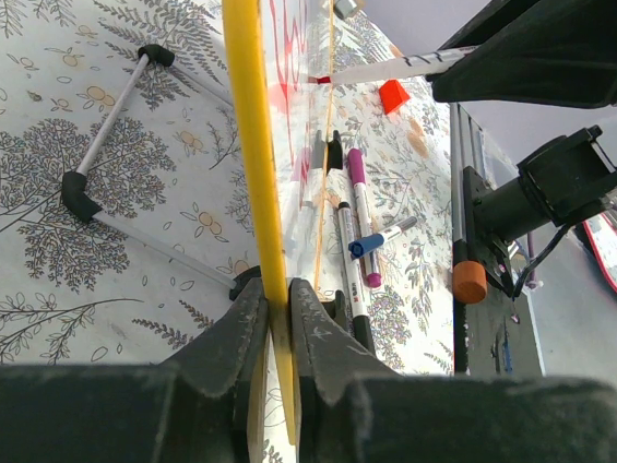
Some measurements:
1. I want to know how far point [608, 85] is from the camera. A rough figure will do.
0.22 meters
2. How far is point [430, 226] from where the picture was taken? A rough figure will do.
0.49 meters
3. Depth to point [265, 183], please. A rough figure will do.
0.09 meters
4. farther from camera: point [472, 34] or point [247, 31]?
point [472, 34]
5. What's the depth to point [555, 117]? A rough figure will do.
0.80 meters
6. I need to know if point [94, 171] is closer than 0.09 meters to the camera.
no
